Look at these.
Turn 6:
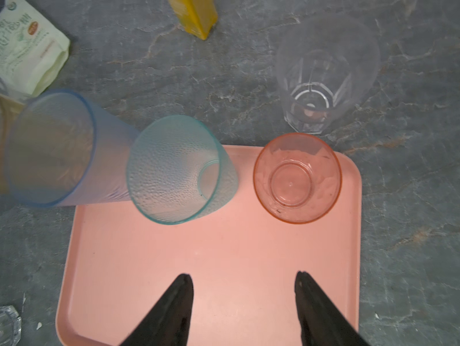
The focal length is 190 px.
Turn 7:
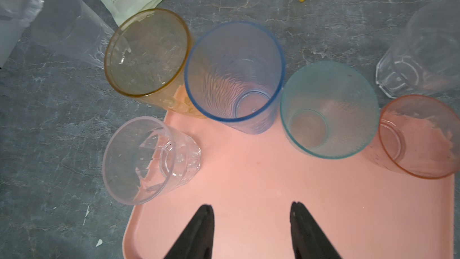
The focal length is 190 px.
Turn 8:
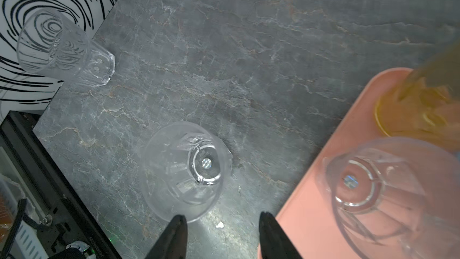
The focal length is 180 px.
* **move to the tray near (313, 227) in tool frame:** Right 106 mm, down 108 mm, forward 69 mm.
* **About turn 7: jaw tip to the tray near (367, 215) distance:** 213 mm.
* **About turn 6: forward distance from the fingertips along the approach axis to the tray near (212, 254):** 116 mm.
